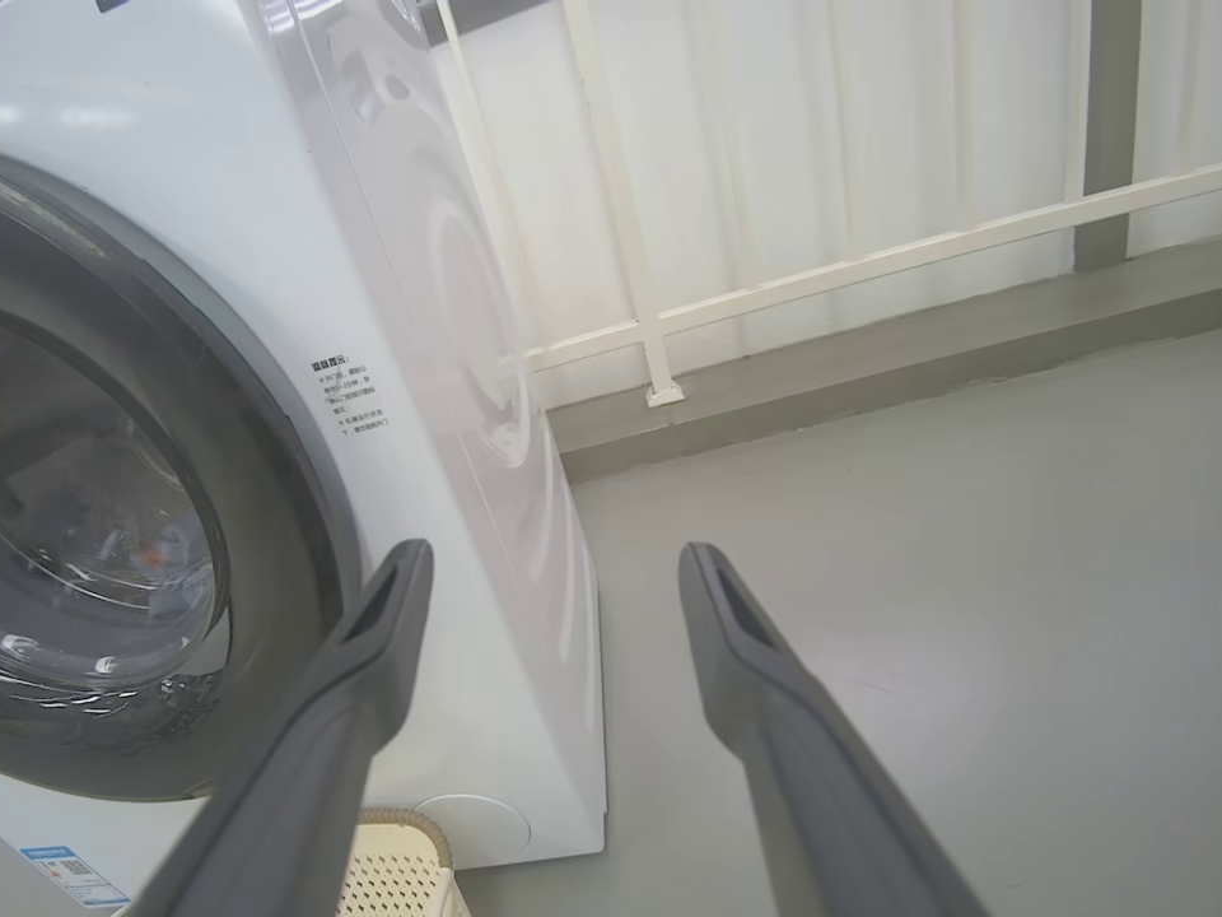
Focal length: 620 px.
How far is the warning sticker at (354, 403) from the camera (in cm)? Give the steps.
True size ≈ 4.7 cm
Edge pixels: (334, 354), (366, 432)
Apparent size = √((366 - 334)² + (432 - 354)²) = 84 px
Distance from the camera = focal length · true size / apparent size = 620 · 4.7 / 84 = 34.7 cm
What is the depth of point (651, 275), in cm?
120.2
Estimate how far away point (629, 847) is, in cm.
58.8
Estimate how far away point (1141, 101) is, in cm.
98.4
